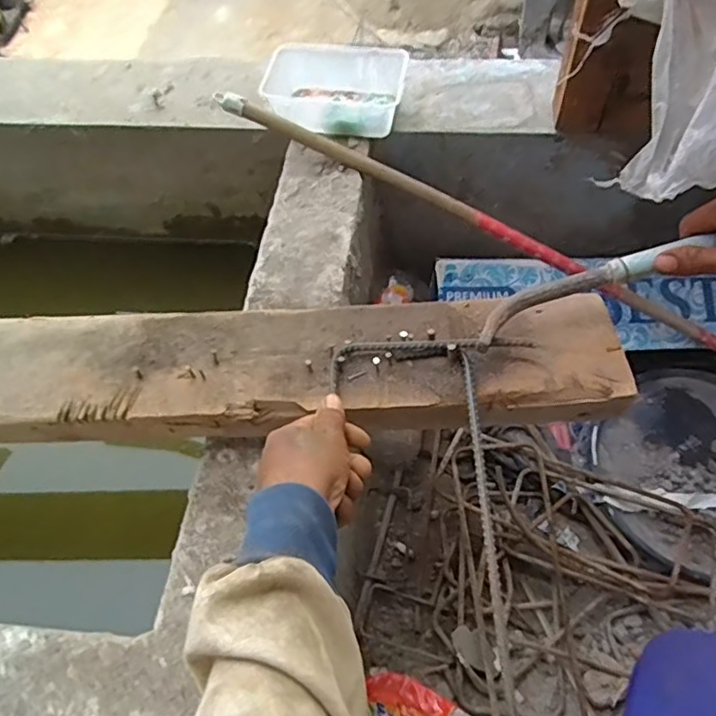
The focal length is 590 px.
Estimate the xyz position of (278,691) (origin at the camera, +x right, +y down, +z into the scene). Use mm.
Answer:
(-38, 158, 278)

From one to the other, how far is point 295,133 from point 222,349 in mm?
314

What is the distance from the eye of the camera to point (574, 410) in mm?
491

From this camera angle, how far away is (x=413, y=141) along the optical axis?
2.440 feet

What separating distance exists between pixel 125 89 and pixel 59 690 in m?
0.730

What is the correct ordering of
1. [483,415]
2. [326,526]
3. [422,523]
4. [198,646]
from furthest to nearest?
1. [422,523]
2. [483,415]
3. [326,526]
4. [198,646]

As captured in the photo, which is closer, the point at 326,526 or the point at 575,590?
the point at 326,526

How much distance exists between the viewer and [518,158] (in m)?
0.746

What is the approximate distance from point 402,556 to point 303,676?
0.493 meters

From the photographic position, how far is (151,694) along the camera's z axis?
17.41 inches

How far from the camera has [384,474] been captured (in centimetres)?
80.7

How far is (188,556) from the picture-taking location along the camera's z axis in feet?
1.622

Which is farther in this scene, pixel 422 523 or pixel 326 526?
pixel 422 523

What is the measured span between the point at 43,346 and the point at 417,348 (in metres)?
0.342

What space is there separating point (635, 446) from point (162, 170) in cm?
76.5

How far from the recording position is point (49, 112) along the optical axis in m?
0.811

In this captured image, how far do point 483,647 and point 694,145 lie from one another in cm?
54.2

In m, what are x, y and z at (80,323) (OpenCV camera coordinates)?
(-0.259, -0.032, 0.563)

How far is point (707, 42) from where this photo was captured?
0.437 meters

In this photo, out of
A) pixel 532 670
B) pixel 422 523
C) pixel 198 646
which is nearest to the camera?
pixel 198 646

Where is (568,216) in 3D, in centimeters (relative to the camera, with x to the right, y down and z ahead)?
(30.7, -20.6, 84.7)

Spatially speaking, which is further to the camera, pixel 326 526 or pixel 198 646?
pixel 326 526

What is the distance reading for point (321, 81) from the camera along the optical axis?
2.543ft
